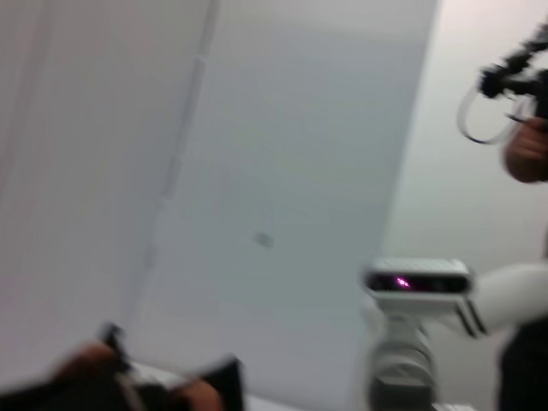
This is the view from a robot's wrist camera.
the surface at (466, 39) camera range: 60.6 in.
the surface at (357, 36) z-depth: 33.4 in.
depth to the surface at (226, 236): 35.6 in.
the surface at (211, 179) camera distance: 35.9 in.
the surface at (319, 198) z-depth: 34.0 in.
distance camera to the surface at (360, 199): 33.4 in.
